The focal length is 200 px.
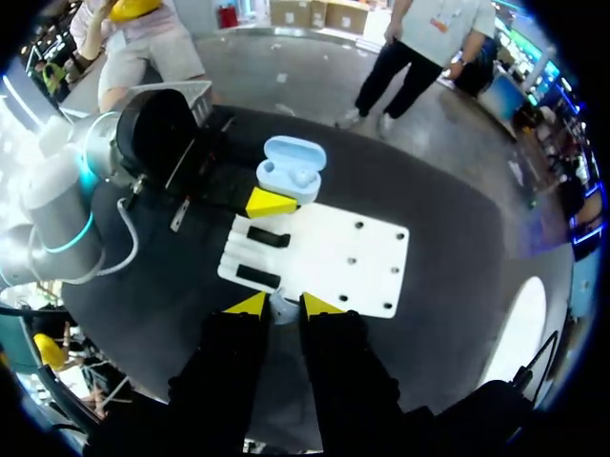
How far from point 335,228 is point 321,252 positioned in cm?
4.5

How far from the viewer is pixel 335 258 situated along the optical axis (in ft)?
0.994

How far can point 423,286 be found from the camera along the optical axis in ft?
0.959

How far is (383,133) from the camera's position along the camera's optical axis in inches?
46.08

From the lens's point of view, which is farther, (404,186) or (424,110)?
(424,110)

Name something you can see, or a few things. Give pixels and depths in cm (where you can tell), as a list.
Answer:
- white board (329,252): 30.5 cm
- case (291,169): 15.0 cm
- small pale earbud (278,307)

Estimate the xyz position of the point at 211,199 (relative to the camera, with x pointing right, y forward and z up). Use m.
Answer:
(-0.069, 0.160, 0.019)

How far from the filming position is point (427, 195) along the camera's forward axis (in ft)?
1.117

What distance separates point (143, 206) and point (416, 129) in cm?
169.7

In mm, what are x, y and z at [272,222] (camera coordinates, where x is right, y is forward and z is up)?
(-33, 318, 0)

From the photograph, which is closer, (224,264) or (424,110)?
(224,264)

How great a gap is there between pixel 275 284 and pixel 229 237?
105mm

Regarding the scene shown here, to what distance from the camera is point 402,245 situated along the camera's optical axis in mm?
307

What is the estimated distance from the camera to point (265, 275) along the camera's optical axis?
28.0 centimetres

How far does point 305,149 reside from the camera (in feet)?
0.469

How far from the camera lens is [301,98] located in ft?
4.309

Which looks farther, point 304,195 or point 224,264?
point 224,264

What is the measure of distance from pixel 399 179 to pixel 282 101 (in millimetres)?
1284
